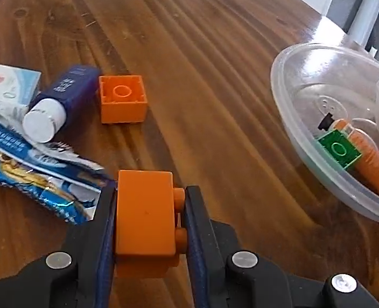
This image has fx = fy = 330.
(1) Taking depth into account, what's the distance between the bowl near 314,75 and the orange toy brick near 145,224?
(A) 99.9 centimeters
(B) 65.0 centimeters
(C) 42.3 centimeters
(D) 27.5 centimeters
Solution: (D) 27.5 centimeters
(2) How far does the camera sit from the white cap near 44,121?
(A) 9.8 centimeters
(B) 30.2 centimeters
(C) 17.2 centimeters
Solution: (C) 17.2 centimeters
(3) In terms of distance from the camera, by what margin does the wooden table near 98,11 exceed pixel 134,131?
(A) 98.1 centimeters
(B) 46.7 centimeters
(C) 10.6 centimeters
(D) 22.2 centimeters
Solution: (C) 10.6 centimeters
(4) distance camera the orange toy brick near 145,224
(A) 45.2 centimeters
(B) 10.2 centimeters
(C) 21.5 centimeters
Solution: (B) 10.2 centimeters
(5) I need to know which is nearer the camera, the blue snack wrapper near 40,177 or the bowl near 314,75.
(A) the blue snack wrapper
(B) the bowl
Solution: (A) the blue snack wrapper
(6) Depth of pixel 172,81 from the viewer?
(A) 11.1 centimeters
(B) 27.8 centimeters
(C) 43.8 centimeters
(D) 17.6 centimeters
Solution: (B) 27.8 centimeters
